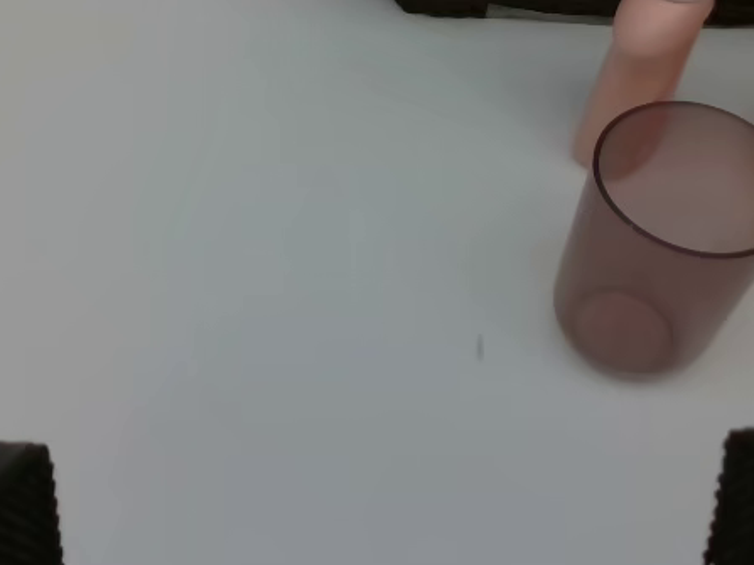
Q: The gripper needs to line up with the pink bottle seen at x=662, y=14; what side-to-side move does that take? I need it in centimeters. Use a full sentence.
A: With respect to the gripper tips, the lateral displacement of the pink bottle seen at x=662, y=14 is 12 centimeters to the right.
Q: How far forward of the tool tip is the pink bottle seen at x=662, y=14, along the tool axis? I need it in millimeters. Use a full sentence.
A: For the fingertips to be even with the pink bottle seen at x=662, y=14, the arm must advance 299 millimeters.
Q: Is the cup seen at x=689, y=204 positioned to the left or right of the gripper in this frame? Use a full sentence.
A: Horizontally, the cup seen at x=689, y=204 is offset from the gripper to the right.
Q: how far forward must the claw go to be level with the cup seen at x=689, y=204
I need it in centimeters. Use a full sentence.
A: For the fingertips to be even with the cup seen at x=689, y=204, the arm must advance 25 centimeters.
